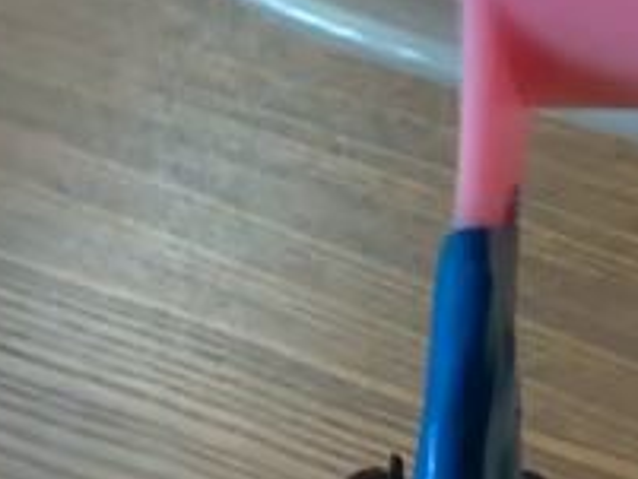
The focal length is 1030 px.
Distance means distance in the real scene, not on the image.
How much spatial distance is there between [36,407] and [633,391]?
0.521 ft

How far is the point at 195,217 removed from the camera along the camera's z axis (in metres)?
0.229

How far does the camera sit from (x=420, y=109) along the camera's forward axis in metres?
0.192

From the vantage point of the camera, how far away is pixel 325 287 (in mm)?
221

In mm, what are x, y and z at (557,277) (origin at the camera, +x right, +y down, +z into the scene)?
(46, 7, 193)

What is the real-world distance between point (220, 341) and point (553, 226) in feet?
0.288

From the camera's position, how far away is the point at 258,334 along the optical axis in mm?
235

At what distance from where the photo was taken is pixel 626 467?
20.4 centimetres

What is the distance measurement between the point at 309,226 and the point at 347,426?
0.049m

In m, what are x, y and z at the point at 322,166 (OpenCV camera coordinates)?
(0.001, -0.015, 0.208)

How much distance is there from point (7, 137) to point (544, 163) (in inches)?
5.04

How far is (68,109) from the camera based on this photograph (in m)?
0.233

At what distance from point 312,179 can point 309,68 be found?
0.024 m

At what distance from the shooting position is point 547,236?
19.0cm

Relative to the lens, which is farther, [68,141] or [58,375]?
[58,375]

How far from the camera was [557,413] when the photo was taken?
0.678ft

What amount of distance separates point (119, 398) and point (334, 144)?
99mm

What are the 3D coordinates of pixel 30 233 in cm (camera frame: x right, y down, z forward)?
(-6.7, -0.2, 25.6)

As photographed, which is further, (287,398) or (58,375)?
(58,375)

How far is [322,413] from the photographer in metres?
0.237
